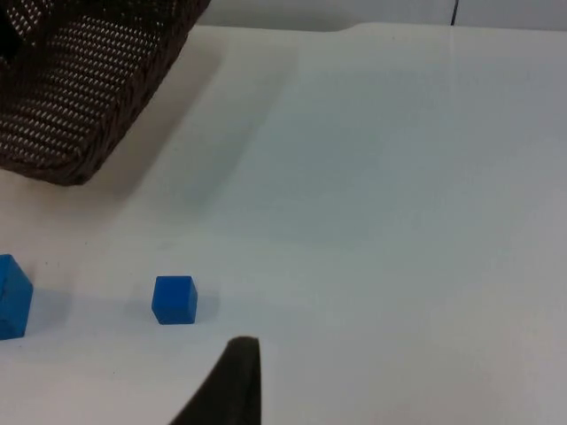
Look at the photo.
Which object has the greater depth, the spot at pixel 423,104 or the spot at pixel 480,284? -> The spot at pixel 423,104.
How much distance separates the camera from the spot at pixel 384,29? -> Approx. 71.1 centimetres.
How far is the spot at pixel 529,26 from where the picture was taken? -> Approx. 70.8 centimetres.
